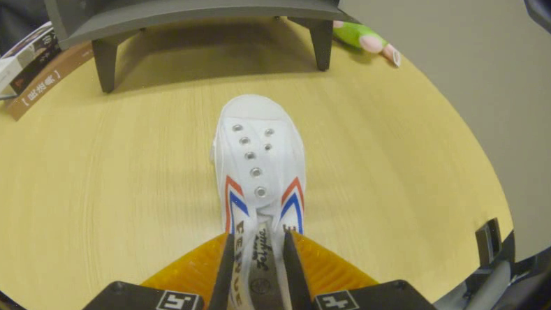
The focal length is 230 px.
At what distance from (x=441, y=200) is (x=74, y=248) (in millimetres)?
392

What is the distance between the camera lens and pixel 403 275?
0.536 ft

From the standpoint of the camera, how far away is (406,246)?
181mm

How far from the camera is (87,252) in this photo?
0.13 metres

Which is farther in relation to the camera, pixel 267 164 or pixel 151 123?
pixel 151 123

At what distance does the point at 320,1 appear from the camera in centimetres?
22.8

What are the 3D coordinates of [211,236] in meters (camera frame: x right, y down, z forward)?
(-0.050, 0.075, 0.167)

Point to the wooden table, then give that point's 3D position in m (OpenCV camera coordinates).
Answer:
[94, 186], at (-0.173, 0.036, 0.169)

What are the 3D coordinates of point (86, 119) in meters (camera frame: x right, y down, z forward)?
(-0.234, -0.052, 0.211)

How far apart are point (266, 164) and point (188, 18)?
7.05 inches

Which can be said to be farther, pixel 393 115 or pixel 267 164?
pixel 393 115

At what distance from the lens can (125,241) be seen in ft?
0.48

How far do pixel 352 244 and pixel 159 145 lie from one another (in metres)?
0.21

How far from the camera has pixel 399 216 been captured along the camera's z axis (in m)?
0.20

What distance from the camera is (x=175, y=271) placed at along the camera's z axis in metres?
0.09

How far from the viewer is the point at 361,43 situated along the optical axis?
0.33 metres

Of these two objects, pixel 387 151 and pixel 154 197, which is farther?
pixel 387 151

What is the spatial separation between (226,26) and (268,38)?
0.09m
